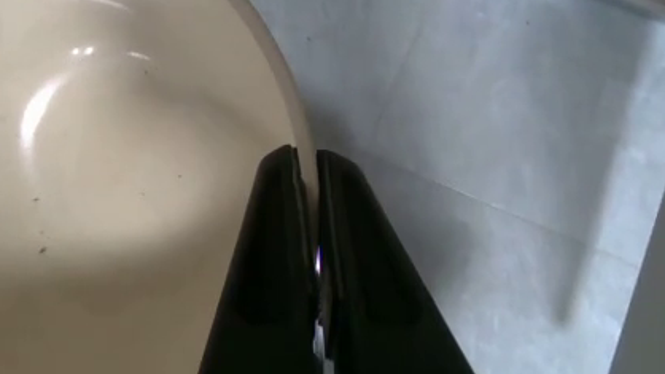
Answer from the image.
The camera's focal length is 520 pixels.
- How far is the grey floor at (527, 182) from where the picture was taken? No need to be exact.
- Approx. 66 centimeters
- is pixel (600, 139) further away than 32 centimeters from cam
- Yes
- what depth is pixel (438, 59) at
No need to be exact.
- Approx. 65 centimeters
